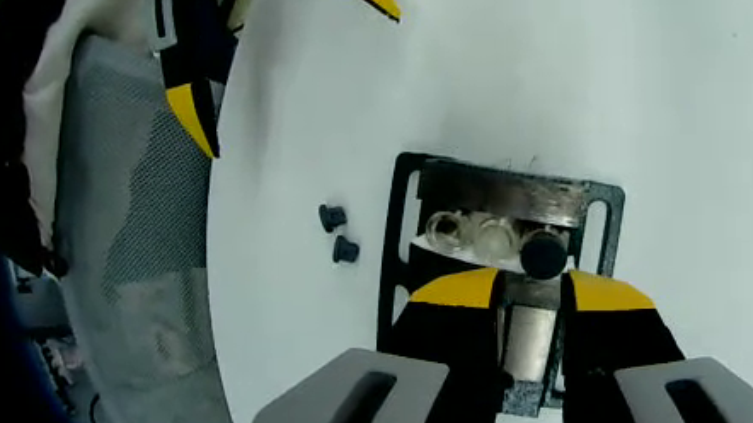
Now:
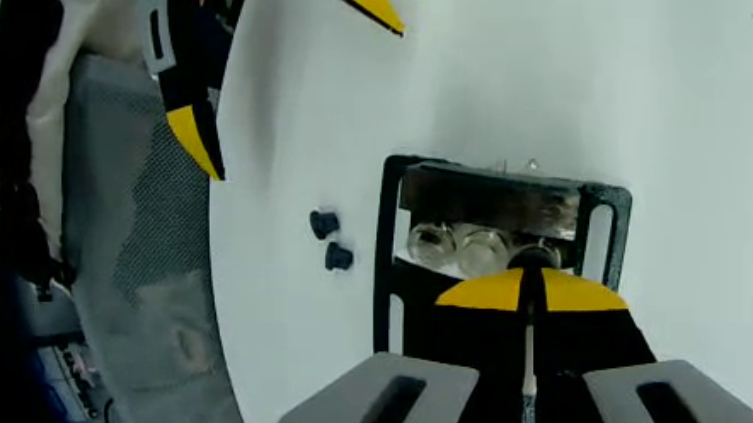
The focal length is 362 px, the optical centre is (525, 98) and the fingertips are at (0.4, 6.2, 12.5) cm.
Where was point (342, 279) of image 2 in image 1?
[348, 271]
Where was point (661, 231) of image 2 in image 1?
[651, 226]
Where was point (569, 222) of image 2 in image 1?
[573, 211]
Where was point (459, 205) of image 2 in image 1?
[475, 192]
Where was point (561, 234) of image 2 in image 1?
[565, 222]
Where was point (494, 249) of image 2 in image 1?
[507, 236]
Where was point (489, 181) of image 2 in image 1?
[499, 174]
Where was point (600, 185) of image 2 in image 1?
[596, 182]
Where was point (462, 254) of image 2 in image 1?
[477, 241]
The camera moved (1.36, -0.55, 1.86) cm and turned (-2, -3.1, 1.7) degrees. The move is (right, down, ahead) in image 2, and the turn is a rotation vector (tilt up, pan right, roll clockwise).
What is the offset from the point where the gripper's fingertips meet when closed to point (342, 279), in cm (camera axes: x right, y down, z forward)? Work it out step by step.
In image 1: (348, 271)
Lens distortion: too large to triangulate
Depth by eye ~ 18.9 cm
Right of the camera ~ -11.7 cm
Down from the camera ~ 11.5 cm
From the fingertips = (right, down, depth) - fingertips = (-11.7, 11.5, 18.9) - (0.4, 6.2, 12.5) = (-12.1, 5.3, 6.4) cm
Is that point where the fingertips would close? no
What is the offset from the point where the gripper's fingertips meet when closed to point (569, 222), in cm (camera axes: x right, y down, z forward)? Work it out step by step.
In image 1: (573, 211)
Lens distortion: small
Without the rotation = (573, 211) rotated by (2, 3.1, -1.7) degrees = (596, 196)
Disparity in x = 596 - 569 = 27 px
Pixels from centre = 596 - 525 = 71 px
Depth = (focal length * move right - pixels from centre * move ahead) / disparity = (362 * 1.36 - 71 * 1.86) / 27 = (492.32 - 132.06) / 27 = 360.26 / 27 = 13.3 cm
Right of the camera ~ 1.7 cm
Down from the camera ~ 4.8 cm
From the fingertips = (right, down, depth) - fingertips = (1.7, 4.8, 13.3) - (0.4, 6.2, 12.5) = (1.3, -1.4, 0.8) cm
Is that point where the fingertips would close? maybe
